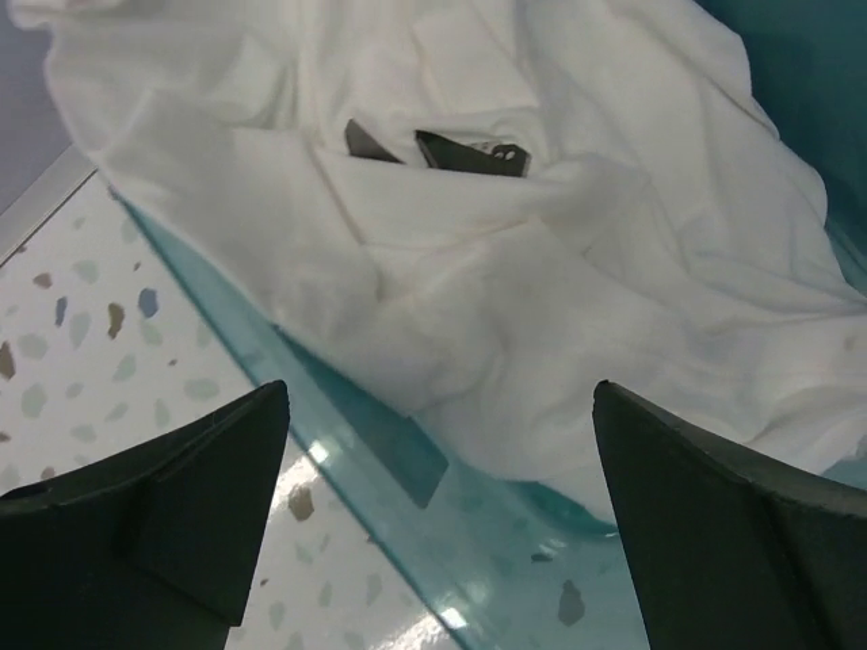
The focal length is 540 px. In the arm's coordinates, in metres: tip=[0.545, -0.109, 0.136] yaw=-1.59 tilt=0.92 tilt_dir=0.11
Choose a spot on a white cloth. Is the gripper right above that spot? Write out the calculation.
White cloth: pixel (657, 260)
Where the gripper would land: (467, 383)
Error right in the image ≈ 0.077 m
Error up in the image ≈ 0.050 m
Image right, in the arm's axes = (cos(yaw), sin(yaw)) = (cos(-1.59), sin(-1.59)) = (-0.019, -1.000)
Image up, in the arm's axes = (-sin(yaw), cos(yaw)) = (1.000, -0.019)
Move = error right * image right + error up * image up = 0.077 * (-0.019, -1.000) + 0.050 * (1.000, -0.019) = (0.049, -0.078) m
Goal = tip + move = (0.545, -0.109) + (0.049, -0.078) = (0.594, -0.187) m
Length of the move = sqrt(0.049^2 + (-0.078)^2) = 0.092 m
Lined up (within 0.02 m)? 0.092 >= 0.02, so no
